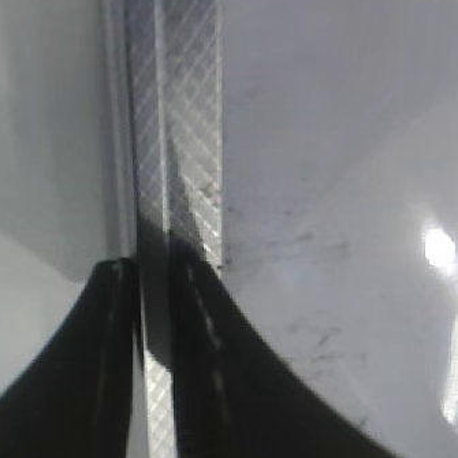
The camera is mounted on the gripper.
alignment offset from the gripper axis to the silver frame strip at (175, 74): 0.1 inches right and 1.7 inches up
